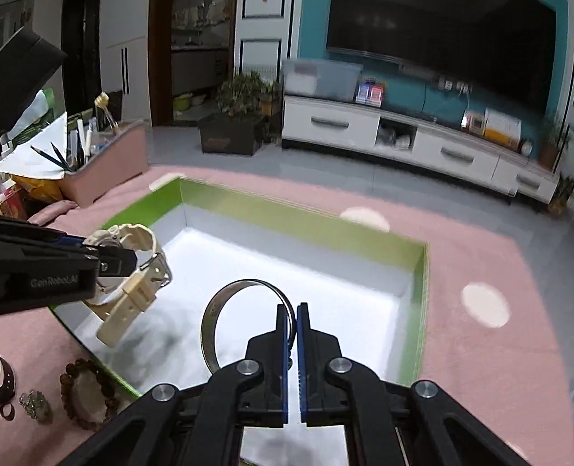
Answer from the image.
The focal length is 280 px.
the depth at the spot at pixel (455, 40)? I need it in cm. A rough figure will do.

122 centimeters.

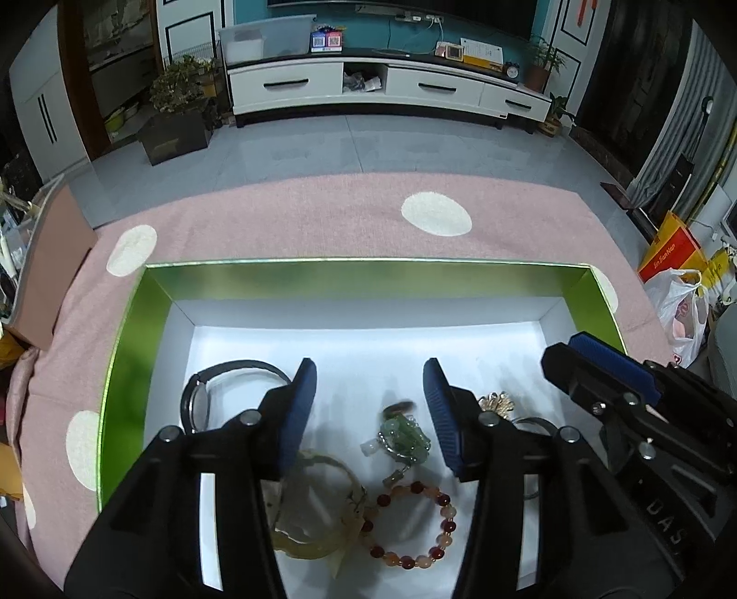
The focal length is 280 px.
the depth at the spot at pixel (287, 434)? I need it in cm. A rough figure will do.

7 centimeters.

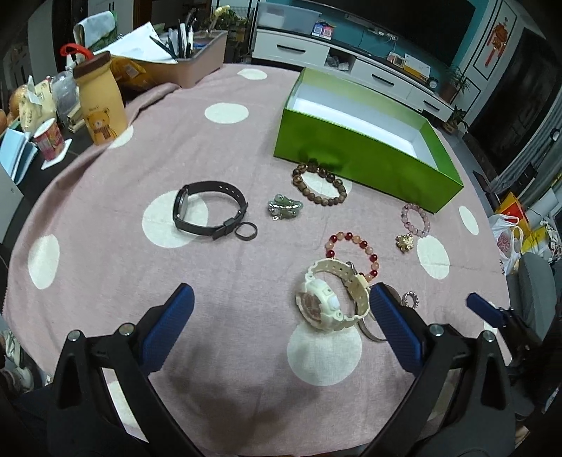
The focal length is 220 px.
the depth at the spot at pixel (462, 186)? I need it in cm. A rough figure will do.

23 centimeters.

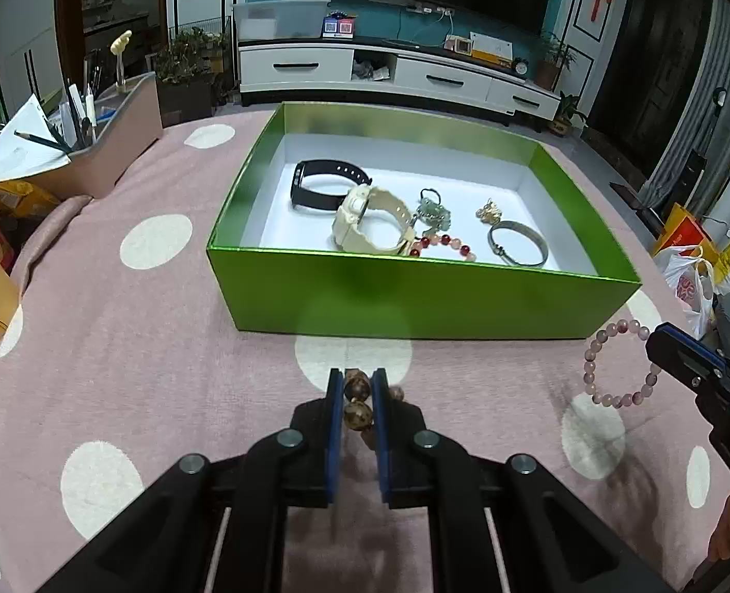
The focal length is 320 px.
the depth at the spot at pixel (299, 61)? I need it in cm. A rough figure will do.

129 centimeters.

